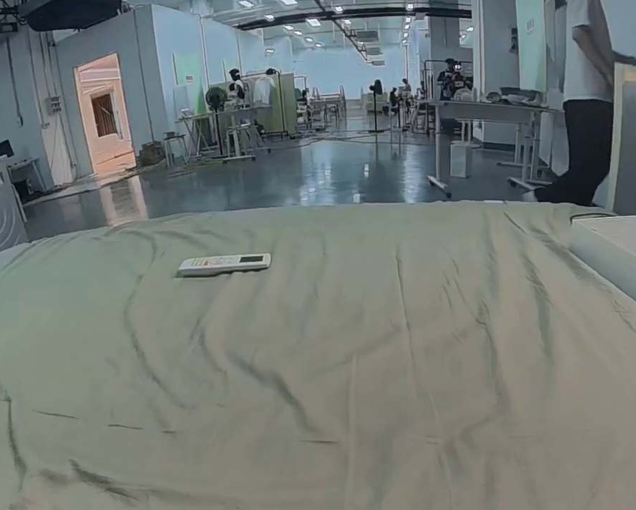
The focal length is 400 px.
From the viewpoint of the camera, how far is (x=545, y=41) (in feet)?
10.163

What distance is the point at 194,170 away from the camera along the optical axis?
549.7cm

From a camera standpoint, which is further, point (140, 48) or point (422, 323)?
point (140, 48)

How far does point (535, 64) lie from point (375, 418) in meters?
4.207

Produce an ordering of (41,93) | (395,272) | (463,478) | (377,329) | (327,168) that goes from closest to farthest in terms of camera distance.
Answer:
(463,478) < (377,329) < (395,272) < (327,168) < (41,93)

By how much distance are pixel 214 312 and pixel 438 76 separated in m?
6.657

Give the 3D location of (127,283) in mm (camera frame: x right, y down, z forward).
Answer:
(-338, 38, 676)

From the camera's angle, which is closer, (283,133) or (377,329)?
(377,329)

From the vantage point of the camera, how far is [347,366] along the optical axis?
1.320 ft

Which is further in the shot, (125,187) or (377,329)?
(125,187)

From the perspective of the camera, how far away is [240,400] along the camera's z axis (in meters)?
0.364

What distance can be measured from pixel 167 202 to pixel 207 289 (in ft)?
12.212

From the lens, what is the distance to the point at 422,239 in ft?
2.424

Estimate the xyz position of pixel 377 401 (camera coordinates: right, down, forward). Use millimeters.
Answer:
(54, 132, 349)

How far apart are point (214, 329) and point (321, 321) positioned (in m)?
0.136

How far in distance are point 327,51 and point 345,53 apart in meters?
0.298

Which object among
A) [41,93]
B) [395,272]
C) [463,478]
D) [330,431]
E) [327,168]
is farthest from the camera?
[41,93]

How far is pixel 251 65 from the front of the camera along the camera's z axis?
6670 millimetres

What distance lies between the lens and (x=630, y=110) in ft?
2.551

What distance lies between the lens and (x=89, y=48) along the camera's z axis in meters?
6.265

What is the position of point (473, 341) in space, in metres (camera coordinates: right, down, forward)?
(0.174, 0.091, 0.425)

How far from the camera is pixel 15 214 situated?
241.6 cm

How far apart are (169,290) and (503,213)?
725mm
